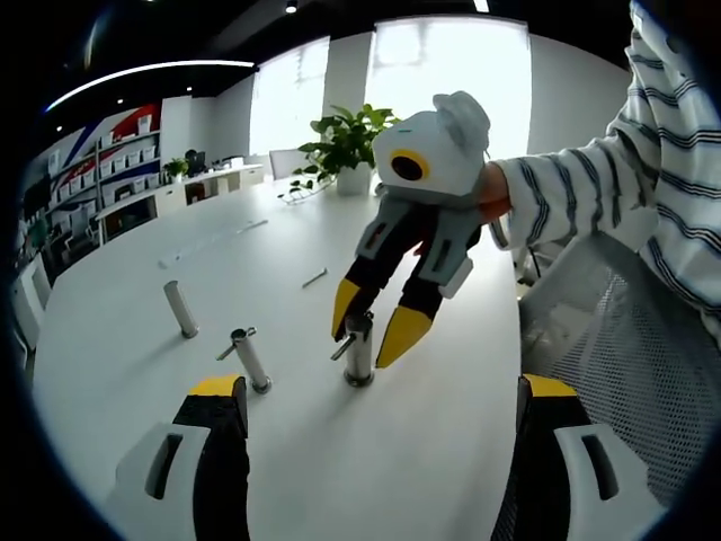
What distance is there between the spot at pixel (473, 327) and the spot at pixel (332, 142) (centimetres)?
80.2 cm

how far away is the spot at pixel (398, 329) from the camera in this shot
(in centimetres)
15.9 cm

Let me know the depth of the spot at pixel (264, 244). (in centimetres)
42.9 cm

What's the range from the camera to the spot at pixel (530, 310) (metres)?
0.298 m

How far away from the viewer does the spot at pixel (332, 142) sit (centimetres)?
77.4 cm

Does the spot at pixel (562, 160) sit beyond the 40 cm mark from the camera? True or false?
false

